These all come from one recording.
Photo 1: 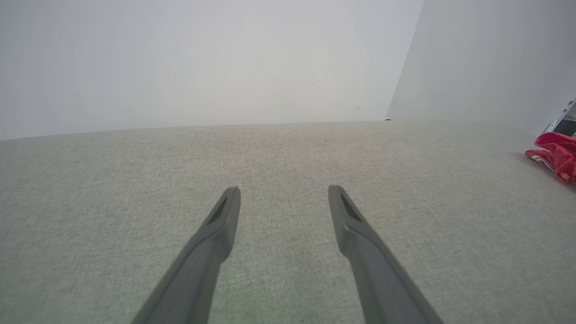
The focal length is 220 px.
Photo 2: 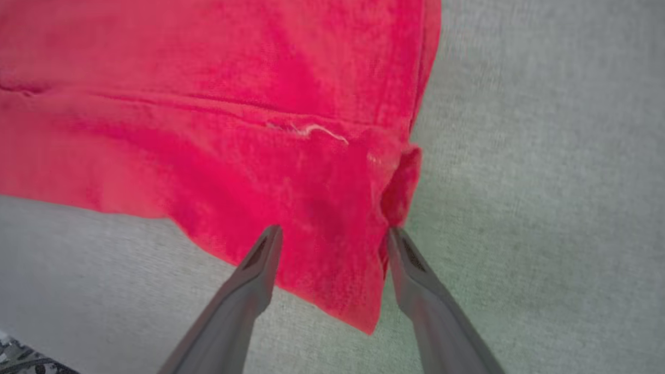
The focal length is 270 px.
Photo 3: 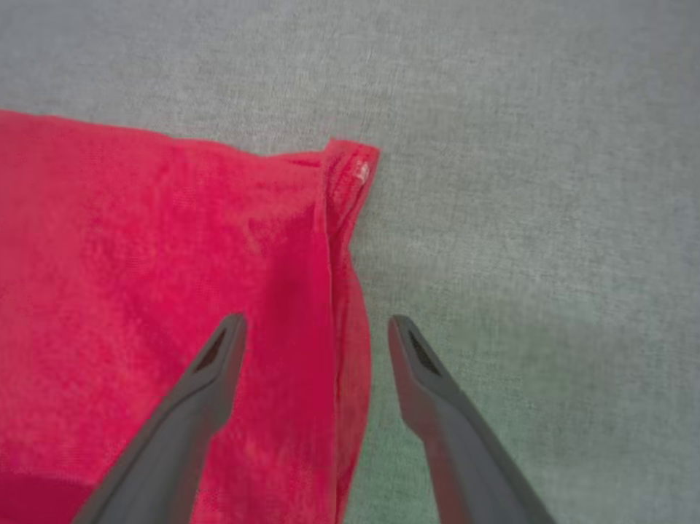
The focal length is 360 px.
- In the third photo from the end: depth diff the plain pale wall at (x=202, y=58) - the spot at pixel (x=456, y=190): 24 centimeters
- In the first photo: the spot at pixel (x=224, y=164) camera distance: 24 centimeters
